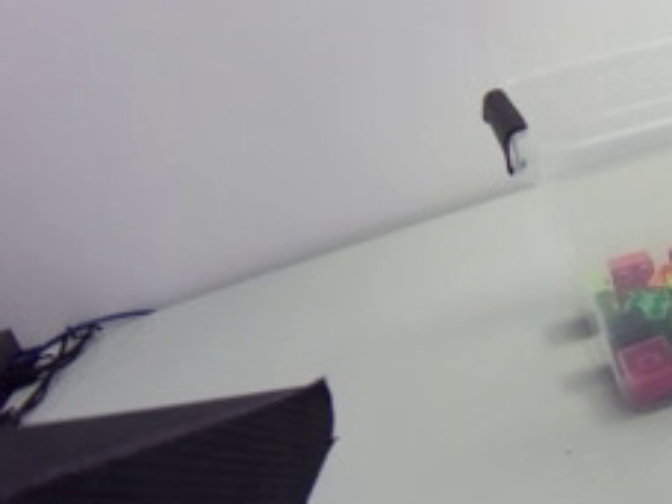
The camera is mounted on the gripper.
Find the distance between pixel (272, 57) and the camera. Answer in cm. approximately 70.2 cm
Pixel (661, 487) or pixel (260, 95): which one is nearer the camera? pixel (661, 487)
Kindly provide the distance between pixel (110, 187) and pixel (260, 95). Answer in cm. approximately 21.3 cm
Work out how far pixel (275, 28) is from the camera's viewpoint. Answer in cm. approximately 68.8 cm
What distance is pixel (529, 198) from the camera at? Answer in cm. approximately 70.6 cm
How far away from the viewer does pixel (110, 187) sit? Answer in cm. approximately 76.5 cm
How far from the camera would you say pixel (313, 310) is? Answer in cm. approximately 64.9 cm
